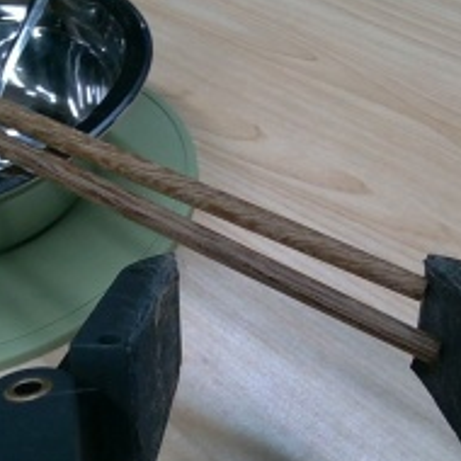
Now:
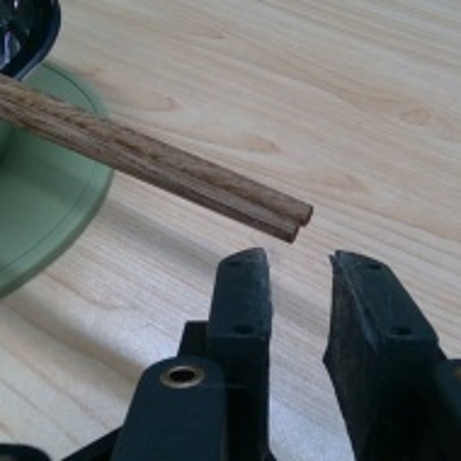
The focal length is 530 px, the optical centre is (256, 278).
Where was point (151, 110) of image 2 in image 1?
[237, 139]
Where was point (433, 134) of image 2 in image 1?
out of view
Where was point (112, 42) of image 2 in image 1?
[203, 62]
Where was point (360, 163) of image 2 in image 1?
[456, 211]
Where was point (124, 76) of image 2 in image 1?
[212, 100]
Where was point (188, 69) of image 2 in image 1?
[277, 93]
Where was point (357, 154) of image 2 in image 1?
[454, 199]
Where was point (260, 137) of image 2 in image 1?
[349, 174]
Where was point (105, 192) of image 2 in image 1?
hidden
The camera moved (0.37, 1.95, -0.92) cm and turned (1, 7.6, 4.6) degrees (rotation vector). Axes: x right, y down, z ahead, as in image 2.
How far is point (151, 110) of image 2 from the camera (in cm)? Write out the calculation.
Match in image 1: (237, 139)
Lens distortion: small
With the camera's turn undone = (237, 139) rotated by (-1, -7.6, -4.6) degrees = (155, 152)
Parallax in y = 152 - 110 = 42 px
Pixels from centre = 152 - 278 = -126 px
Depth = (focal length · move down - pixels from centre · move ahead) / parallax = (530 · 1.95 - (-126) · (-0.92)) / 42 = (1033.5 - 115.92) / 42 = 917.58 / 42 = 21.8 cm
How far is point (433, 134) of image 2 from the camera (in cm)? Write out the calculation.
Match in image 1: out of view, so can't triangulate
Depth ≈ 22.3 cm
